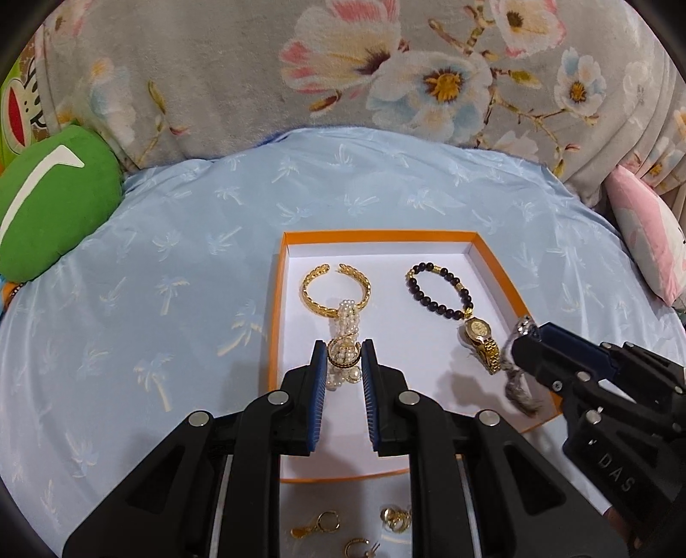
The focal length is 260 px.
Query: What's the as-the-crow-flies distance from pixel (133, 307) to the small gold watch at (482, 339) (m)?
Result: ~0.326m
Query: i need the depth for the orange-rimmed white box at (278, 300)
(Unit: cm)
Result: ~19.4cm
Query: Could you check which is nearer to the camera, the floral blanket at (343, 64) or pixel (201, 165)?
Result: The floral blanket at (343, 64)
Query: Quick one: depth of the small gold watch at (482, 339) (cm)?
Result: ~18.8cm
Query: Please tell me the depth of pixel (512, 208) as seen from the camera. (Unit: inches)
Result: ~13.1in
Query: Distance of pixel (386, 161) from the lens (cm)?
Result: ~35.5cm
